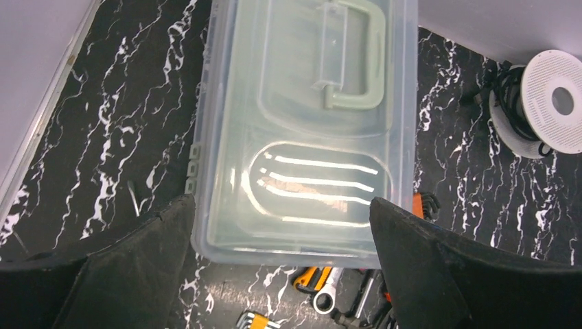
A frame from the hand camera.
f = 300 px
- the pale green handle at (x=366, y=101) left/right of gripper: right
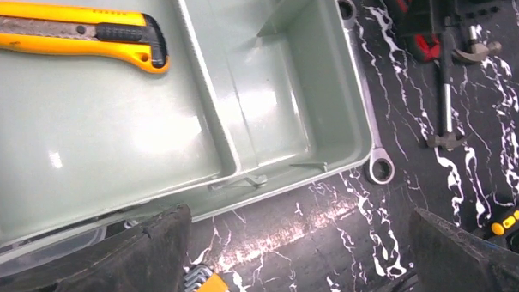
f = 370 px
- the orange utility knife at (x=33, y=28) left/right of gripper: left
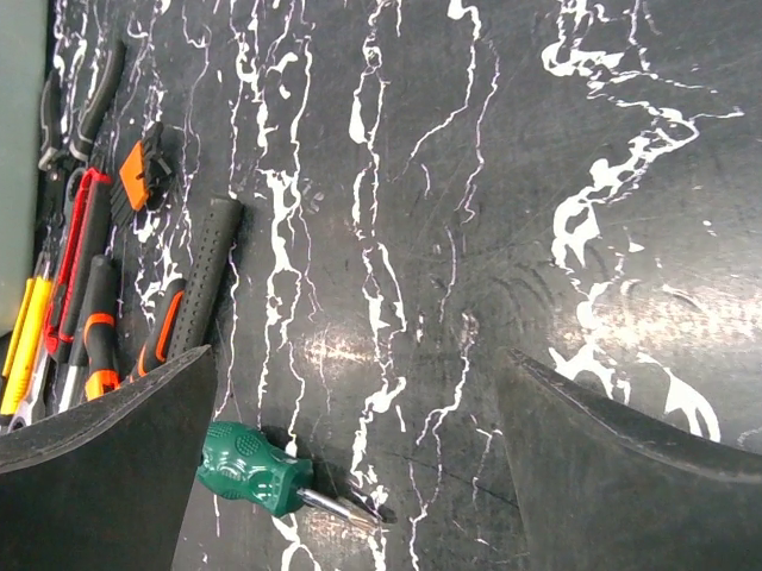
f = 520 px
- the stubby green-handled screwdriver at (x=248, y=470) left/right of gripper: left
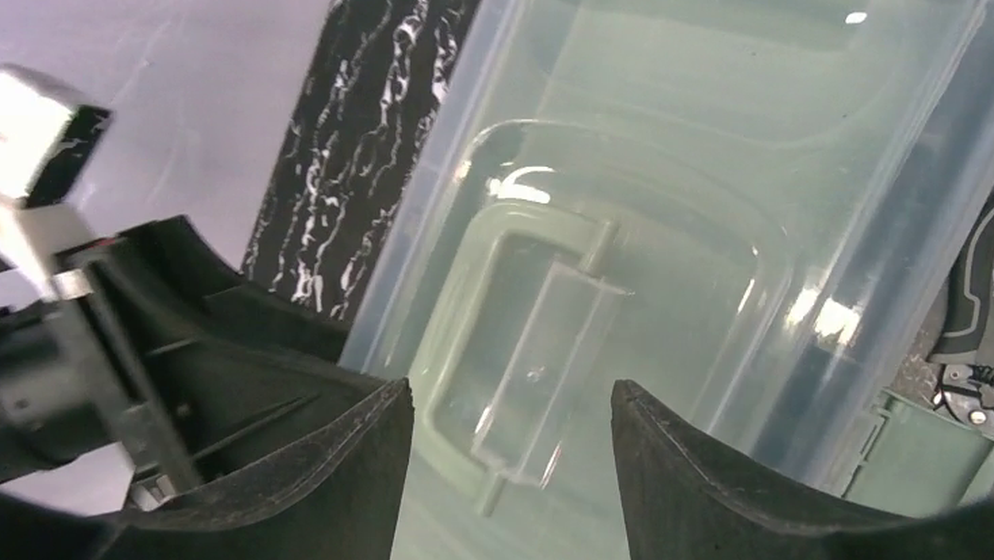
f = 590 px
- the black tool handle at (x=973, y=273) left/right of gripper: right
